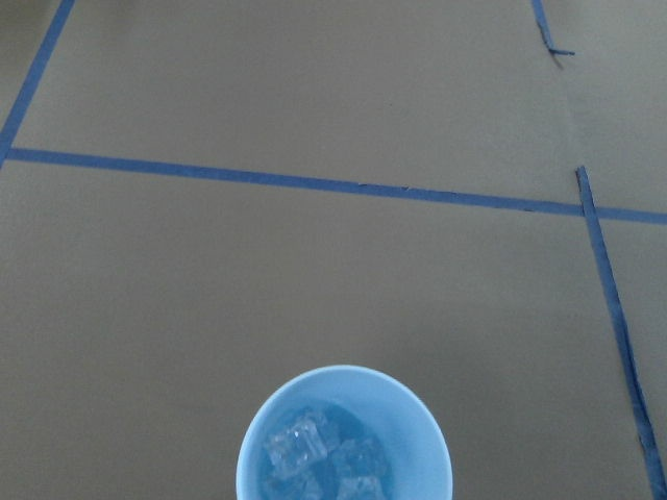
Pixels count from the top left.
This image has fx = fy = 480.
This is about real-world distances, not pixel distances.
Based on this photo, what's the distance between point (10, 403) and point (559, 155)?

about 38.8 cm

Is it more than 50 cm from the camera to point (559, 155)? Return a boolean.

false

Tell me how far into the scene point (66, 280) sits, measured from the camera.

about 27.9 cm

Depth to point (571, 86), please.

about 40.6 cm

